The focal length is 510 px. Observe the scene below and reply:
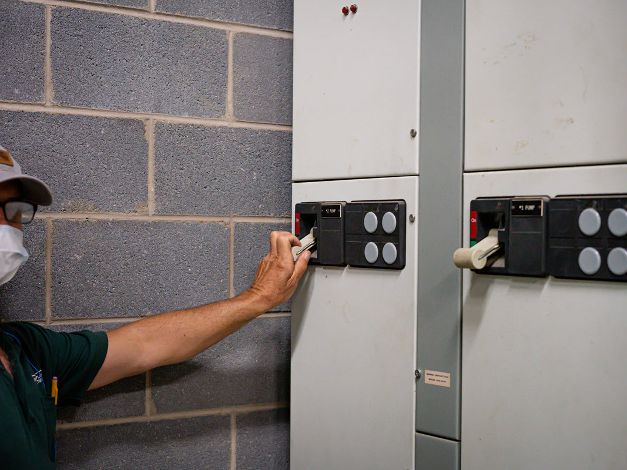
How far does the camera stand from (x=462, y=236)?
3.58 ft

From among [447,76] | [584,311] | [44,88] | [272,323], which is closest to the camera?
[584,311]

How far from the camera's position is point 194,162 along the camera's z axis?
4.89ft

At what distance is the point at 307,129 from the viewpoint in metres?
1.39

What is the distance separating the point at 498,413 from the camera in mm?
1034

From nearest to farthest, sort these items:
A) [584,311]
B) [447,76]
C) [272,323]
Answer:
[584,311]
[447,76]
[272,323]

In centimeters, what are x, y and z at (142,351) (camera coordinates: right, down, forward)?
(-44, 30, 130)

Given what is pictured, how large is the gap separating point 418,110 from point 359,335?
549 millimetres

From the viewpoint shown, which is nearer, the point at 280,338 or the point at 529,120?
the point at 529,120

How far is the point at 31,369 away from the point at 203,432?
0.56 meters

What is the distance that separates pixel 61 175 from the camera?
135 centimetres

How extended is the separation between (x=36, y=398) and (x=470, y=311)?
96 centimetres

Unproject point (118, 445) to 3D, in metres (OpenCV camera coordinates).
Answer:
(-0.54, 0.58, 1.41)

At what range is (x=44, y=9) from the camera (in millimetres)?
1333

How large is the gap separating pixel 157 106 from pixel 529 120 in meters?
0.98

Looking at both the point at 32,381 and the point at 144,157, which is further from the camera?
the point at 144,157

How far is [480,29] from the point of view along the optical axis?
1.06 meters

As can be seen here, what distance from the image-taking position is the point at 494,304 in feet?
3.42

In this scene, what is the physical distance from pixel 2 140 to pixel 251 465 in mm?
1164

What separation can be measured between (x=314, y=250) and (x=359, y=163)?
0.27 metres

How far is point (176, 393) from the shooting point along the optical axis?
147 centimetres

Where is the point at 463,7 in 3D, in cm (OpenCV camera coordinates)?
(31, -48, 109)

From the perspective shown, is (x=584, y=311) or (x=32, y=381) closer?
(x=584, y=311)
